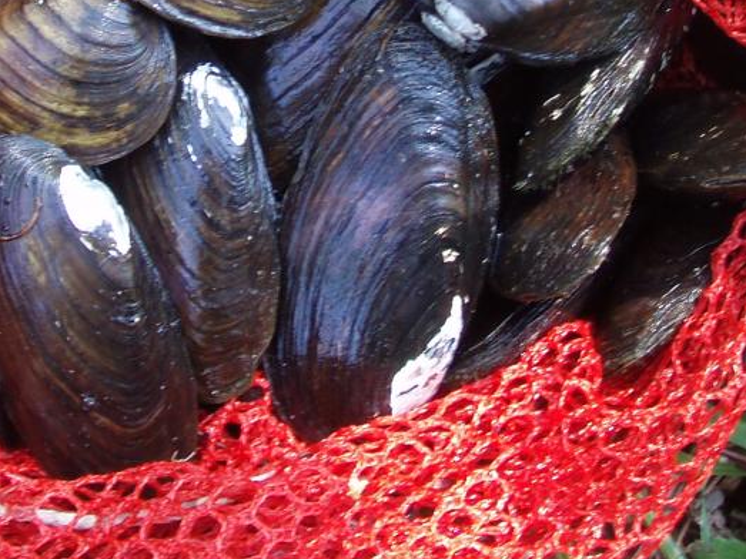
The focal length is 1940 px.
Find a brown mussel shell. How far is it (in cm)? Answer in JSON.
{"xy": [382, 240], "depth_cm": 50.2}
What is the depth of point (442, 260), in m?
0.50
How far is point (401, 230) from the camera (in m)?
0.50
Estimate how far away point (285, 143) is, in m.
0.54
